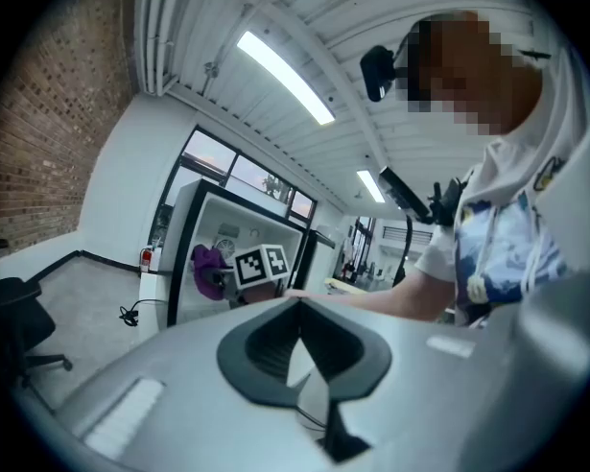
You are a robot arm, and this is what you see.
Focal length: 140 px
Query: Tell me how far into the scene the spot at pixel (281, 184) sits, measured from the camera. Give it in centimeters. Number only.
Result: 321.6
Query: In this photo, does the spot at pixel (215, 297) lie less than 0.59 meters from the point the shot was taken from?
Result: yes
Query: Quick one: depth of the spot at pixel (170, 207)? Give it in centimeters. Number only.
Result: 188.7
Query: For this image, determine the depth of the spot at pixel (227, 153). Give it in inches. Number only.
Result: 89.4
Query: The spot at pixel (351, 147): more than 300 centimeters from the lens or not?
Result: no
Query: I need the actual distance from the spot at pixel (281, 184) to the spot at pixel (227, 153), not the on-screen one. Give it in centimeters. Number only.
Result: 135.6
